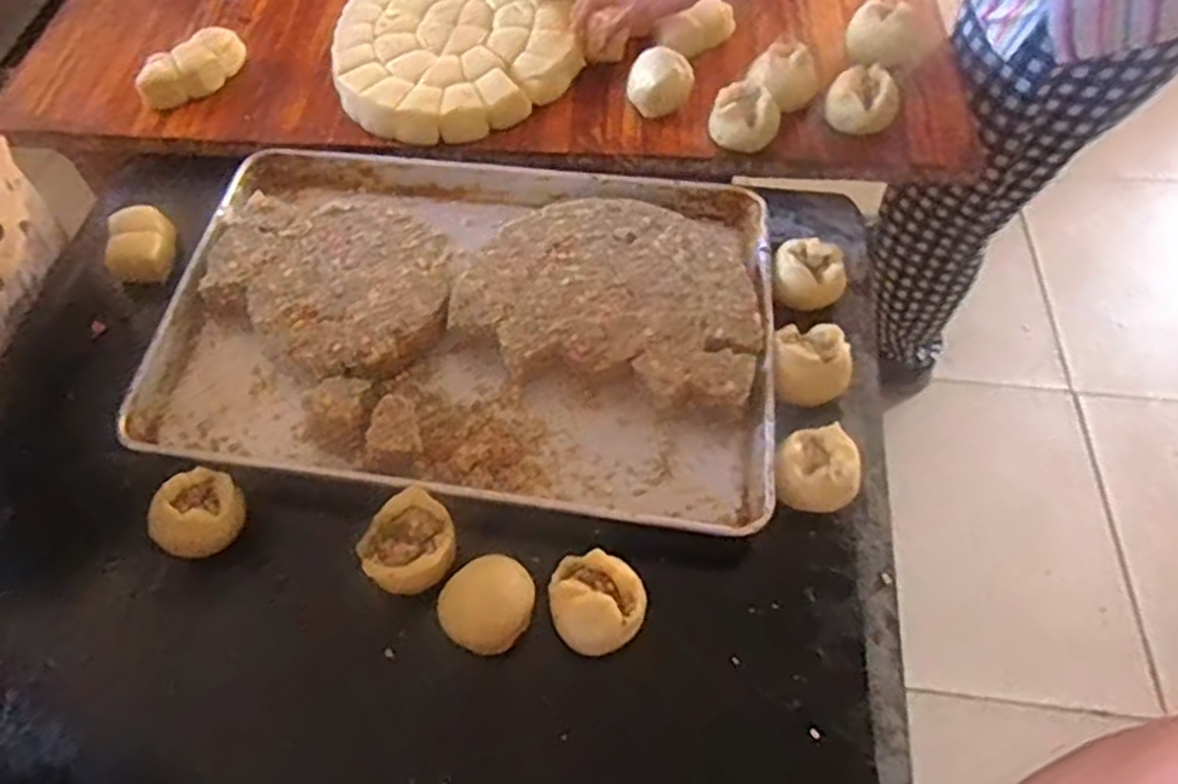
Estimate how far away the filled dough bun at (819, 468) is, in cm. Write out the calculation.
Edges: (819, 426), (819, 514)
Physical span: about 7.7 cm
Apparent span = 514 - 426 = 88 px
Focal length: about 790 px
Distance from the camera = focal length * physical span / apparent span = 790 * 7.7 / 88 = 69.1 cm
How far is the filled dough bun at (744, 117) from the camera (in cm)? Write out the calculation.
Edges: (745, 80), (744, 155)
Physical span: about 8.4 cm
Apparent span = sqrt((745 - 744)^2 + (155 - 80)^2) = 75 px
Distance from the camera = focal length * physical span / apparent span = 790 * 8.4 / 75 = 88.5 cm
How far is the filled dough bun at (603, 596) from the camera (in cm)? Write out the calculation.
Edges: (597, 548), (597, 658)
Physical span: about 9.0 cm
Apparent span = 658 - 548 = 110 px
Distance from the camera = focal length * physical span / apparent span = 790 * 9.0 / 110 = 64.6 cm
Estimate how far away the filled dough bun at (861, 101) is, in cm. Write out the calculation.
Edges: (823, 100), (901, 100)
Physical span: about 8.7 cm
Apparent span = 901 - 823 = 78 px
Distance from the camera = focal length * physical span / apparent span = 790 * 8.7 / 78 = 88.1 cm
